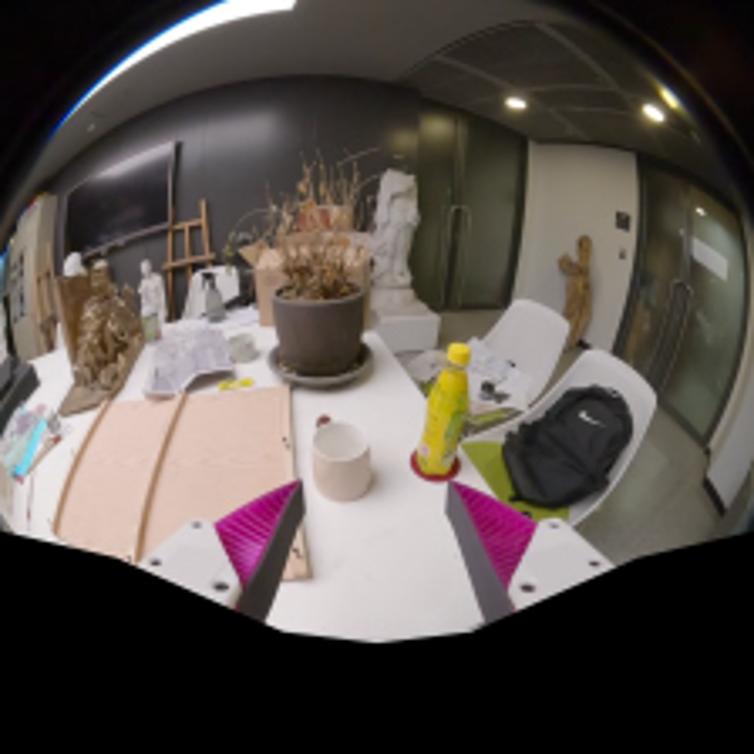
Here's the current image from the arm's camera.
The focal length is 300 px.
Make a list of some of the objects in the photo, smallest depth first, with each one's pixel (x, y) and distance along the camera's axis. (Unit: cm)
yellow bottle: [449, 395], 39.2 cm
white ceramic mug: [328, 425], 44.3 cm
gray plant pot: [318, 338], 63.2 cm
black backpack: [567, 456], 72.3 cm
cardboard box: [270, 277], 90.1 cm
white chair: [530, 334], 124.8 cm
white chair: [193, 294], 170.7 cm
wooden easel: [186, 264], 211.0 cm
white statue: [398, 220], 213.6 cm
brown statue: [577, 311], 270.5 cm

